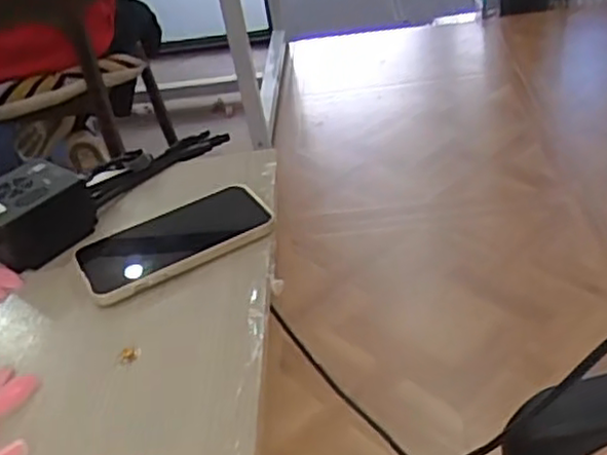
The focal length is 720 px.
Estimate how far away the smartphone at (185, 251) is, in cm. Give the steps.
Edges: (85, 283), (266, 205)
Physical size across the line of sight ≈ 14.9 cm
Size in the image = √((266 − 85)² + (283 − 205)²) = 197 px
Depth = focal length × physical size / size in the image = 720 × 14.9 / 197 = 54.5 cm
